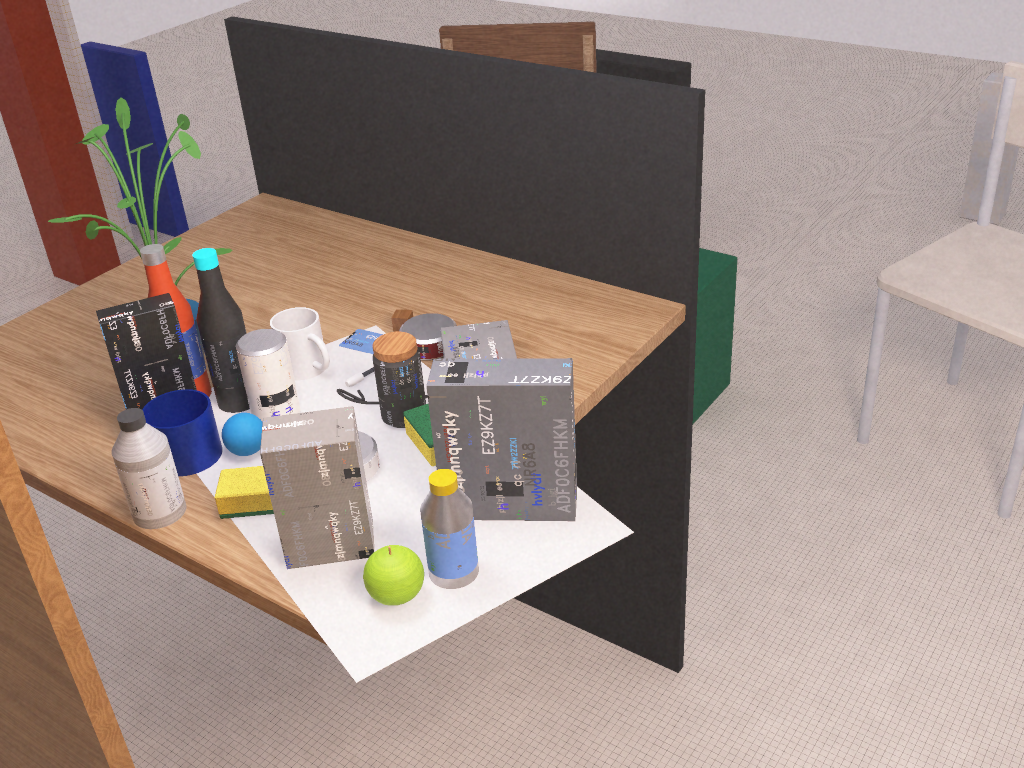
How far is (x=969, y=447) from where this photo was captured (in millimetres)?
2683

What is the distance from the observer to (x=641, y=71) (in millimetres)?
3381

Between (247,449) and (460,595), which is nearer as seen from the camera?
(460,595)

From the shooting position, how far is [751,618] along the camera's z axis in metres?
2.26

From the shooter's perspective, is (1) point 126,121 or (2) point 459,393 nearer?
(2) point 459,393

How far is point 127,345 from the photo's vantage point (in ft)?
4.62

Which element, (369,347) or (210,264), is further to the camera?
(369,347)

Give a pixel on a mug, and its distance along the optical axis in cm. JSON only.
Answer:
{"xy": [190, 438], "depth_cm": 138.6}

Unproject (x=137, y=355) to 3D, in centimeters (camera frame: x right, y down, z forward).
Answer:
(-48.3, -3.7, 141.9)

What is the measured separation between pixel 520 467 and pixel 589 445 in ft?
2.42

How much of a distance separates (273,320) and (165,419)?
0.719ft

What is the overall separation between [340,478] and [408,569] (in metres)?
0.12

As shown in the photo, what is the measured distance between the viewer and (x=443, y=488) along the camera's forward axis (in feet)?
3.77

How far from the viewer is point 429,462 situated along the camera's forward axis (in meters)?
1.40

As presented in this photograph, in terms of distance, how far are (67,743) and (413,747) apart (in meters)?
1.15

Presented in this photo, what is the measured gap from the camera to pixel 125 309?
4.612 feet

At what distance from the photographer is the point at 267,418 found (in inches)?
47.79

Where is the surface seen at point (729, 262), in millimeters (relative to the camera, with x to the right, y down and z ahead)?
(539, -301, 2730)
